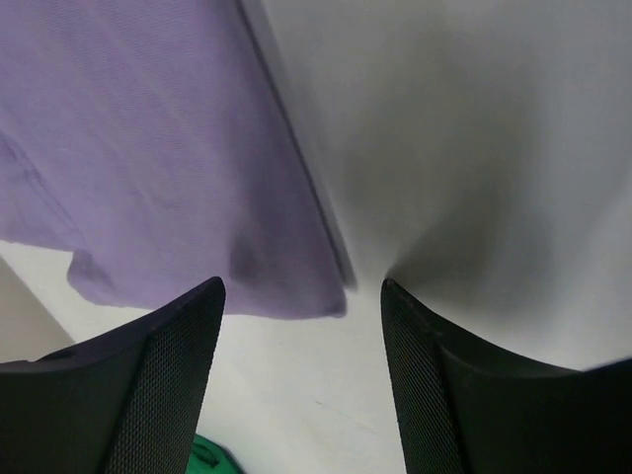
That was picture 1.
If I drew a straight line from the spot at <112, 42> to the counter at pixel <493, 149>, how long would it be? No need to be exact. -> 6 in
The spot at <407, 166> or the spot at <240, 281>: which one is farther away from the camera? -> the spot at <240, 281>
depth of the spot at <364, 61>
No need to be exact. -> 4 in
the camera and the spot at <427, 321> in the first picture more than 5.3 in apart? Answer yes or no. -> no
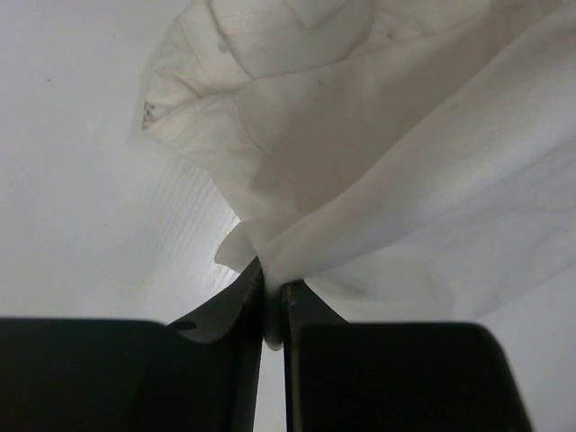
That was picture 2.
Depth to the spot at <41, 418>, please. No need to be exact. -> 1 in
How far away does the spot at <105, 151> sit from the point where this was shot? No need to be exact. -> 10 in
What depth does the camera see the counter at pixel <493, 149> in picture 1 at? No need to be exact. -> 4 in
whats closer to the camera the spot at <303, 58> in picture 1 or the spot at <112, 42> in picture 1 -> the spot at <303, 58> in picture 1
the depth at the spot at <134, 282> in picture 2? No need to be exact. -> 11 in
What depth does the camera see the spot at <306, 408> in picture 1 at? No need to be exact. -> 10 in
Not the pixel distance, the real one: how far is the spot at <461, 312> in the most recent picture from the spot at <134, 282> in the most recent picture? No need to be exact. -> 10 in
